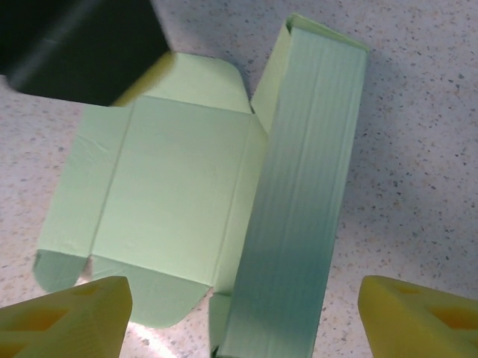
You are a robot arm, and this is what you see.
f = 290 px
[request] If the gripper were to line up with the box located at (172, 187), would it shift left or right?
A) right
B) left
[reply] B)
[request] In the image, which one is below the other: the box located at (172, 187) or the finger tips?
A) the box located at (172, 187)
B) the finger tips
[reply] B)
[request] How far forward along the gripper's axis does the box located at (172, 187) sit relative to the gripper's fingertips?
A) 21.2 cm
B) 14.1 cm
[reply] B)
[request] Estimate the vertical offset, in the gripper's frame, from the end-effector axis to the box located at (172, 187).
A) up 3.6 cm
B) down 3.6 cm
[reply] B)
